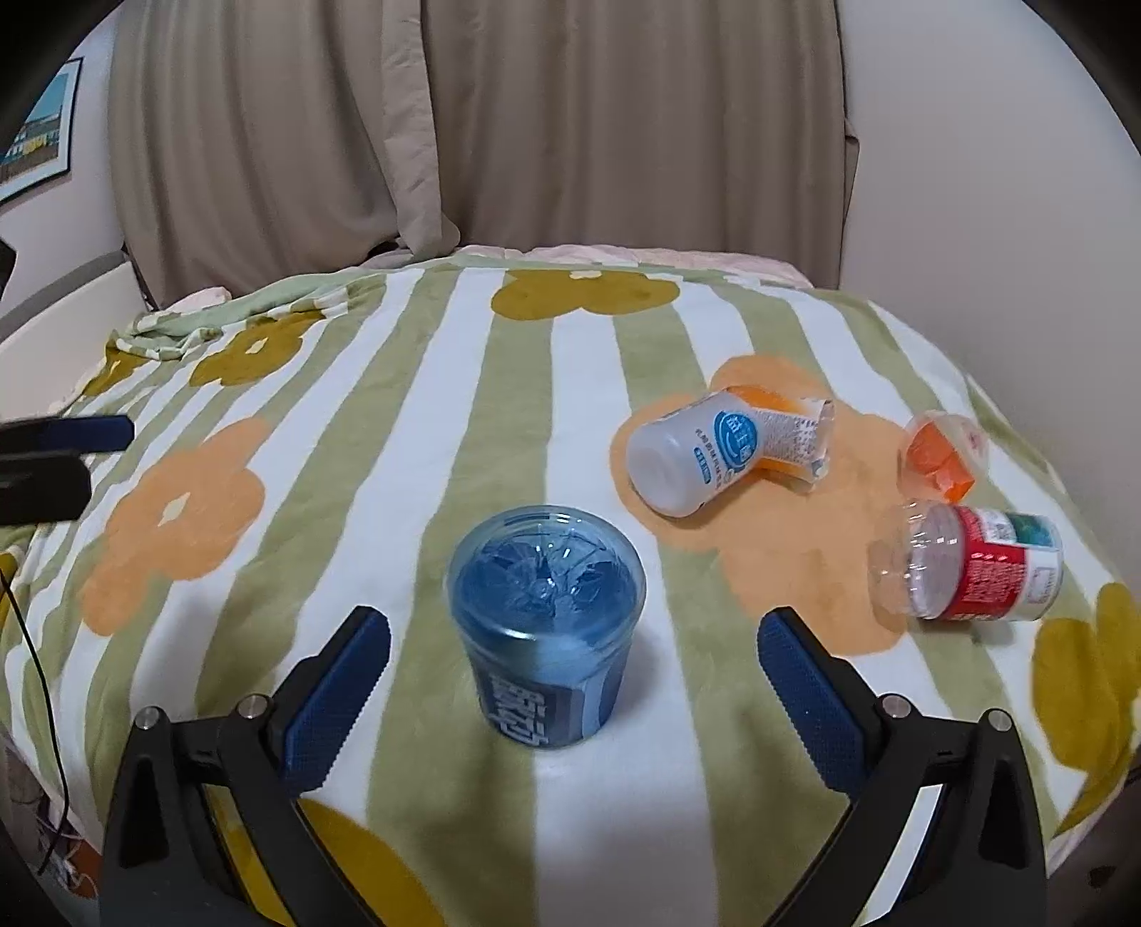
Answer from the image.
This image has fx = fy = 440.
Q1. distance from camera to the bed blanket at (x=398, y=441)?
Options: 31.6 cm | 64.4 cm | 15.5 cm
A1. 31.6 cm

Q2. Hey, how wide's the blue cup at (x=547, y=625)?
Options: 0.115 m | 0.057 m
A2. 0.057 m

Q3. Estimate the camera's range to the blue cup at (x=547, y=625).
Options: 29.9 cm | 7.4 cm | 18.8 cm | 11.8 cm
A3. 11.8 cm

